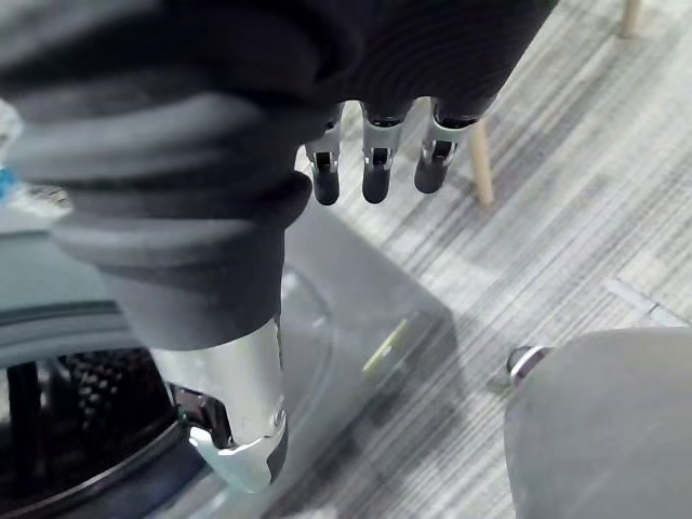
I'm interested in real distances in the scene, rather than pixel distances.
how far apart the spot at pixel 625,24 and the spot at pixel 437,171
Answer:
63.3 centimetres
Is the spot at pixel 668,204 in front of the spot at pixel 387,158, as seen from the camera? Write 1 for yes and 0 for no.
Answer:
0
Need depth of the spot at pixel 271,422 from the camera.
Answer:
8.1 centimetres
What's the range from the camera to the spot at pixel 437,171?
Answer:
15.5 centimetres
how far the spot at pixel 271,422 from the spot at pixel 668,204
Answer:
59.0 centimetres
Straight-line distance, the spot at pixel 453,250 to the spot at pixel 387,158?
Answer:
42.9 centimetres
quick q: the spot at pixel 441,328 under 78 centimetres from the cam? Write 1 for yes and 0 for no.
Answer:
1
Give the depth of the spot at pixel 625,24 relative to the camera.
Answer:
49.7 centimetres
